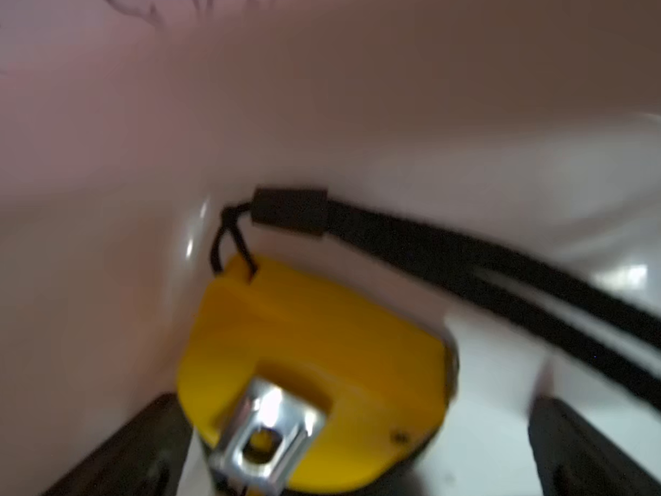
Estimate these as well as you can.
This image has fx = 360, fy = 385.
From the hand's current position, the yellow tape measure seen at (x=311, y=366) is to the left.
